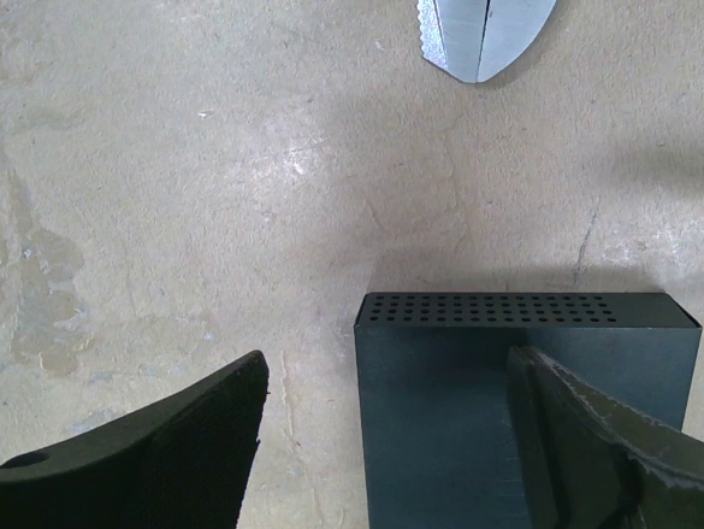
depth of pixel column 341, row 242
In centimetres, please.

17.0 cm

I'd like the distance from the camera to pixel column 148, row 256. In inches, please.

7.2 in

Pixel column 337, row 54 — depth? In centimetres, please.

15.0 cm

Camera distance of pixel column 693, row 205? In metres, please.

0.144 m

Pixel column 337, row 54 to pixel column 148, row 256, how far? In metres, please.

0.092 m

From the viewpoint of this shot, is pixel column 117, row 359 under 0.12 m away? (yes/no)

No

